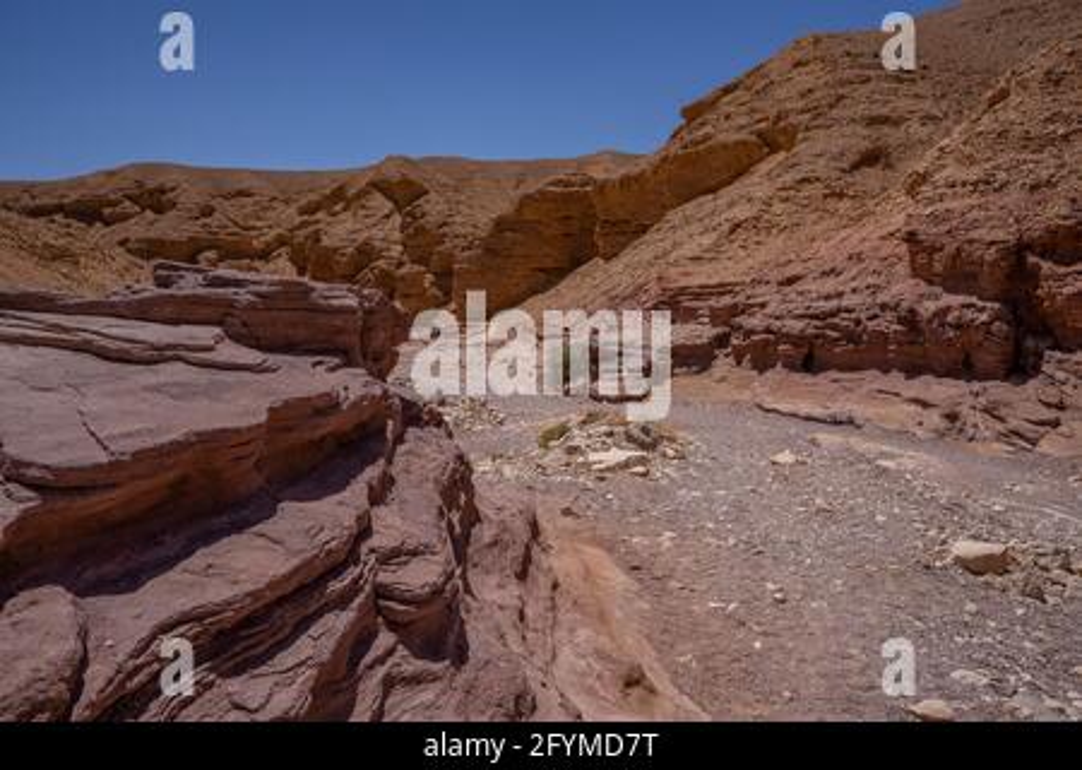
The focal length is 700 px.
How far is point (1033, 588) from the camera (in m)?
6.205
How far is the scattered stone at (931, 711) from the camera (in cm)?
468.0
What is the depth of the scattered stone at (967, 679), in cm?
506.6
